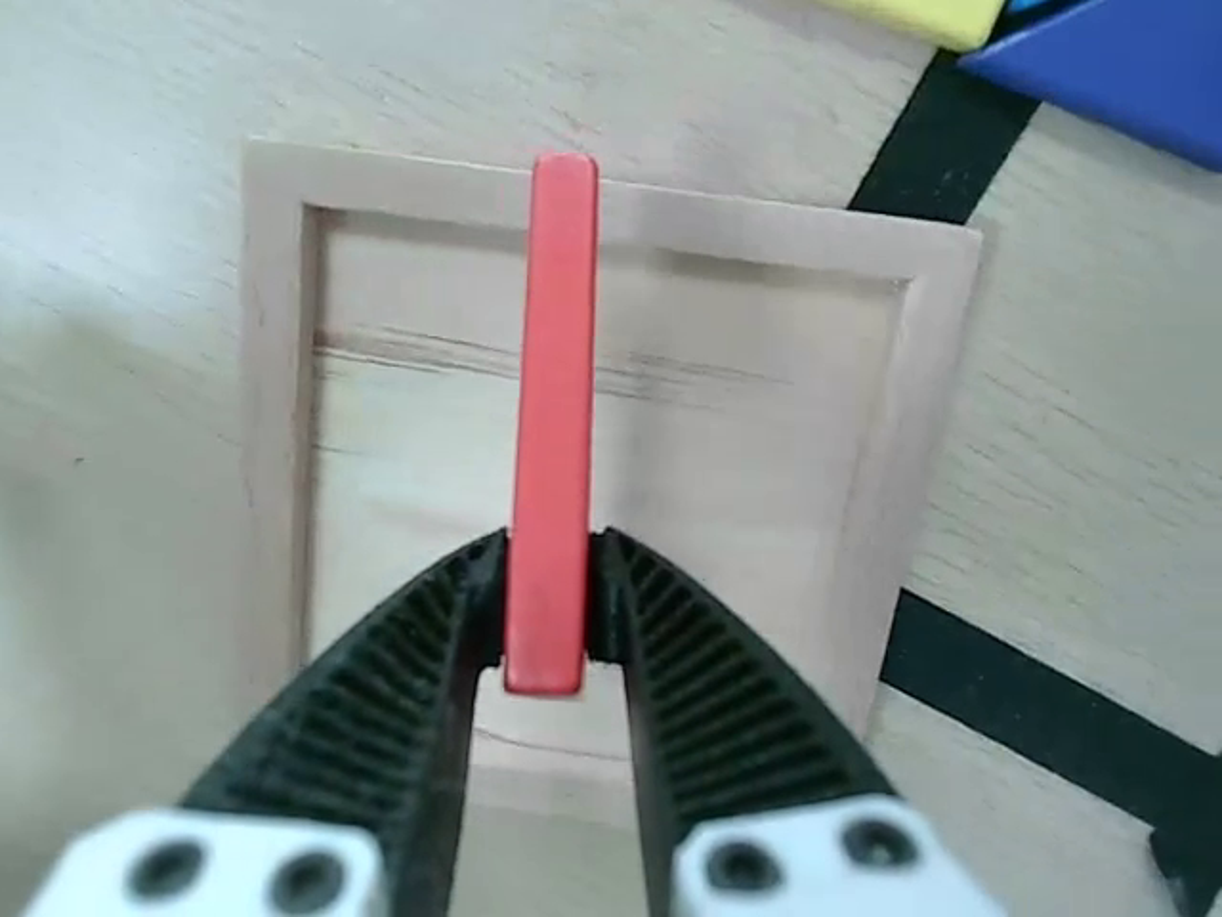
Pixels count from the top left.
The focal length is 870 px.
Checking the tape strip against the square wooden tray, the farther from the camera turns out to be the square wooden tray.
The Euclidean distance from the tape strip at (957,104) to the square wooden tray at (281,404) measures 130 mm.
In reality, the tape strip is 18 mm wide.
